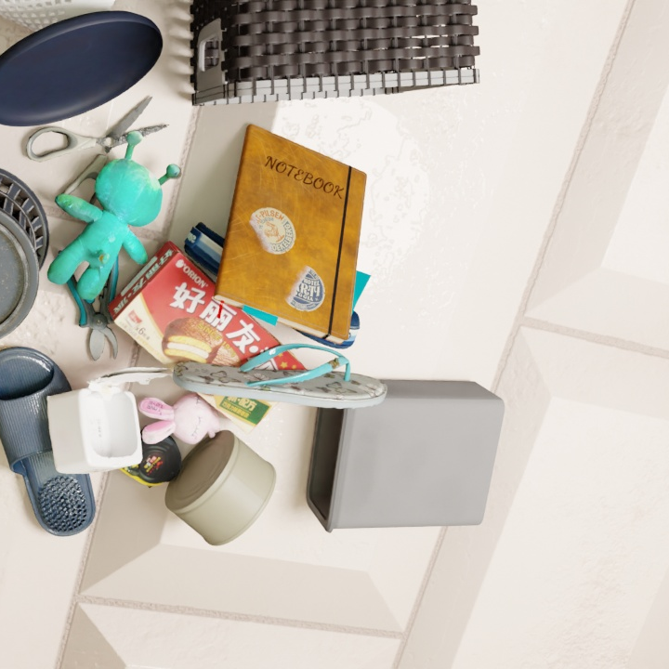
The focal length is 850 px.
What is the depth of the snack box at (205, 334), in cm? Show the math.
Edge pixels: (131, 277), (270, 405)
Actual size ~ 23.0 cm
Size in the image = sqrt((270 - 131)**2 + (405 - 277)**2) = 189 px
Depth = focal length * actual size / size in the image = 850 * 23.0 / 189 = 103.4 cm
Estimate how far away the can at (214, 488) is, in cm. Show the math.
Edge pixels: (251, 449), (189, 527)
Actual size ~ 12.4 cm
Size in the image = sqrt((251 - 189)**2 + (527 - 449)**2) = 100 px
Depth = focal length * actual size / size in the image = 850 * 12.4 / 100 = 105.4 cm
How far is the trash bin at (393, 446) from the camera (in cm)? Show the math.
Edge pixels: (311, 452), (496, 452)
Actual size ~ 24.5 cm
Size in the image = 496 - 311 = 185 px
Depth = focal length * actual size / size in the image = 850 * 24.5 / 185 = 112.6 cm
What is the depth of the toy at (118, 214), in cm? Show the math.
Edge pixels: (48, 279), (177, 166)
Actual size ~ 19.5 cm
Size in the image = sqrt((177 - 48)**2 + (279 - 166)**2) = 171 px
Depth = focal length * actual size / size in the image = 850 * 19.5 / 171 = 96.9 cm
